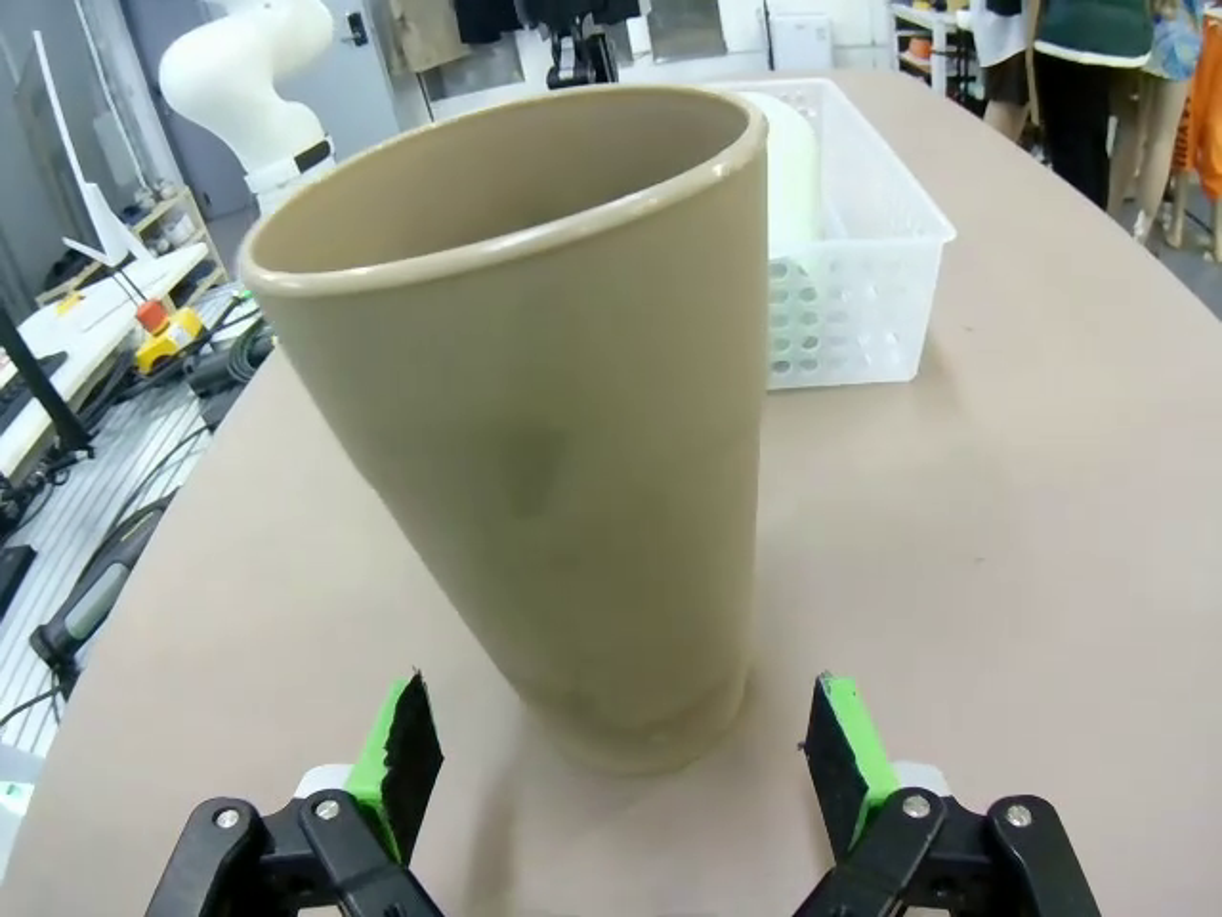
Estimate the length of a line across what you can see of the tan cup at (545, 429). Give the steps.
True size ≈ 6.8 cm
Edge pixels: (333, 429), (757, 429)
Size in the image = 757 - 333 = 424 px
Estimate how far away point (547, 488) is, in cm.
9.7
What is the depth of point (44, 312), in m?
1.03
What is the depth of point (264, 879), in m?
0.08
